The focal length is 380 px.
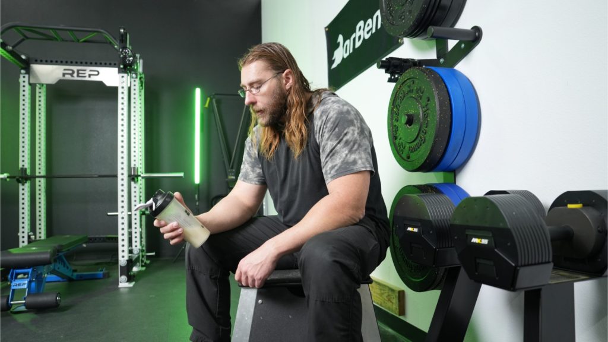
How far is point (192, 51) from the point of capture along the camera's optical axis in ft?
13.4

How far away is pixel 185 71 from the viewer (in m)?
4.05

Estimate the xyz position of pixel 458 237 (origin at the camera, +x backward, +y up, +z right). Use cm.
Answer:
(-76, -13, 31)

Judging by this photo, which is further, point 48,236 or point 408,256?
point 48,236

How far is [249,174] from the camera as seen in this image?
1.47 meters

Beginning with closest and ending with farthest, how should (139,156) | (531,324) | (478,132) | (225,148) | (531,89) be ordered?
(531,324) < (531,89) < (478,132) < (139,156) < (225,148)

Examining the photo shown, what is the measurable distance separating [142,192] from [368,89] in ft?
8.25

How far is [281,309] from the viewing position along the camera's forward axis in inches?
41.1

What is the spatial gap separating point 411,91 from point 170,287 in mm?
2228

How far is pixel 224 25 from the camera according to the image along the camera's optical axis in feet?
13.9

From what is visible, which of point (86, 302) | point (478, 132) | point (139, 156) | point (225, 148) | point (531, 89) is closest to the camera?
point (531, 89)

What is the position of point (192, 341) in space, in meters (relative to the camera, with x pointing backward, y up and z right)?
(-1.13, -0.50, -0.33)

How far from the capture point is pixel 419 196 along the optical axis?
39.2 inches

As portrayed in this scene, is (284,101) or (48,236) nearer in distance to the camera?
(284,101)

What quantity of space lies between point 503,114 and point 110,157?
12.2 ft

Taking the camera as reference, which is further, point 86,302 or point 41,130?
point 41,130

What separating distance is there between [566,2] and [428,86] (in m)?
0.37

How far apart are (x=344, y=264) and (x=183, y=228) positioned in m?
0.49

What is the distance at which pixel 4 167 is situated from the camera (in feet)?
11.9

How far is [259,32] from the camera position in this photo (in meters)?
4.36

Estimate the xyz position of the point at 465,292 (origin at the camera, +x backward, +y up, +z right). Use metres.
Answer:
(-1.01, -0.32, 0.43)

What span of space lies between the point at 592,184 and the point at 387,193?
974 millimetres

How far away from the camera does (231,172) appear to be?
3840mm
